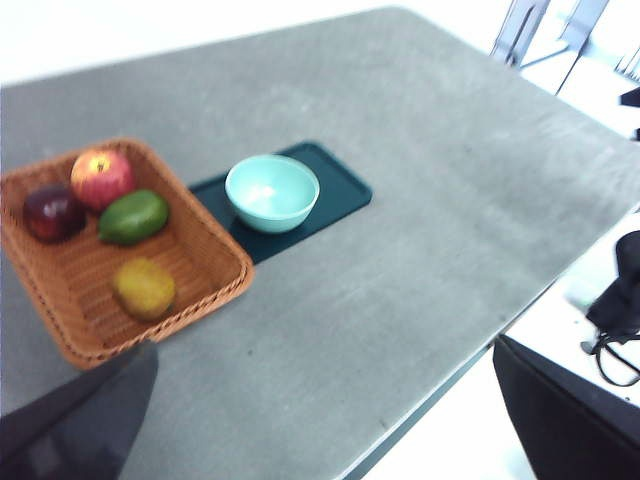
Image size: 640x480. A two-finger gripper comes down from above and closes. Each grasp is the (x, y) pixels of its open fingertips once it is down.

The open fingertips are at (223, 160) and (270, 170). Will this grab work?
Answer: No

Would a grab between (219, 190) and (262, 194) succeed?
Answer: Yes

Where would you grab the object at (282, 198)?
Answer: [[276, 206], [322, 219]]

